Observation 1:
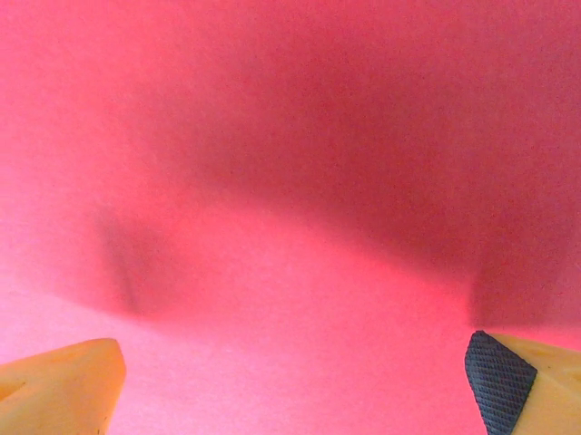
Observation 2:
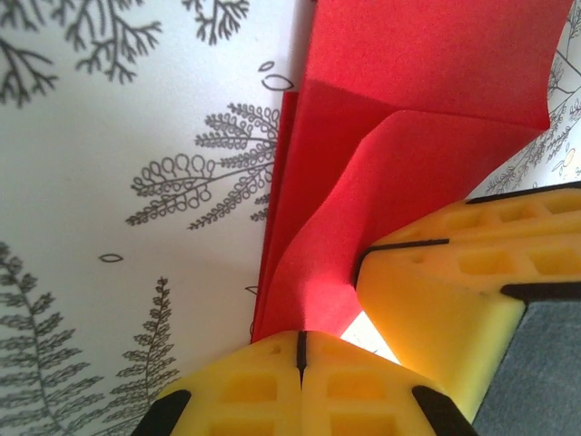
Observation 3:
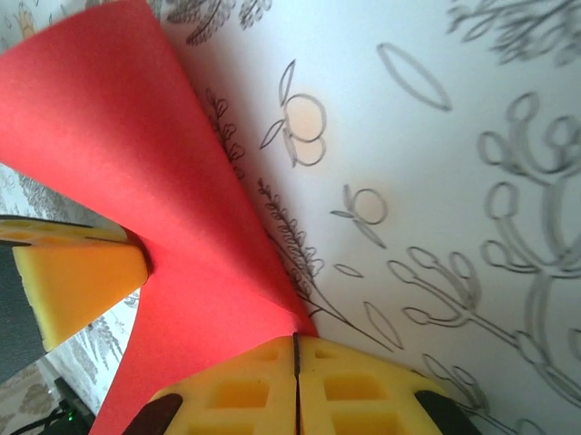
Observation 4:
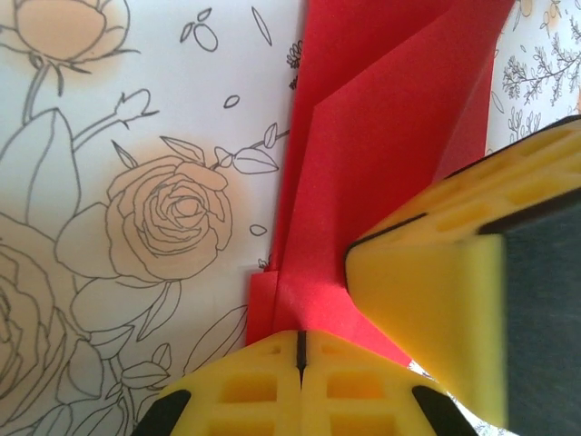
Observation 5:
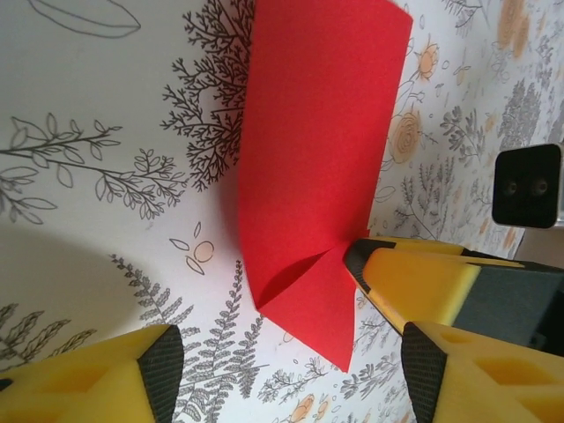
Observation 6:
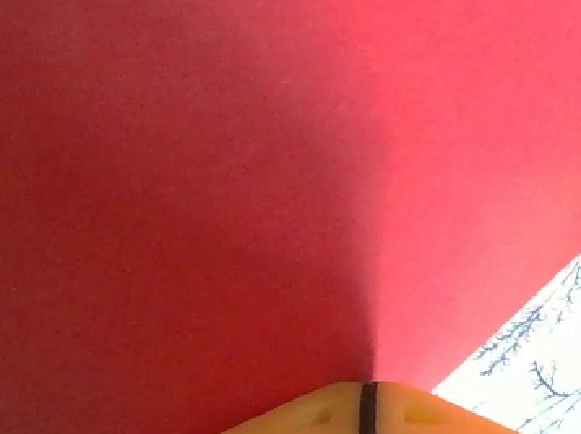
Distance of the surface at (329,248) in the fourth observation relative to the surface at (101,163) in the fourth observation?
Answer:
Roughly 5.7 cm in a straight line.
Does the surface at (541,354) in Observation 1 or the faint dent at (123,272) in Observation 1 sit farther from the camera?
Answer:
The faint dent at (123,272) in Observation 1 is further.
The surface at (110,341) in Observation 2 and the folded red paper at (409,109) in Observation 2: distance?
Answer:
7.8 cm
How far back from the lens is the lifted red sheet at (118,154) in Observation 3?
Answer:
7.0 cm, roughly.
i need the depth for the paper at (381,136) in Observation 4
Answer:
9.9 cm or so.
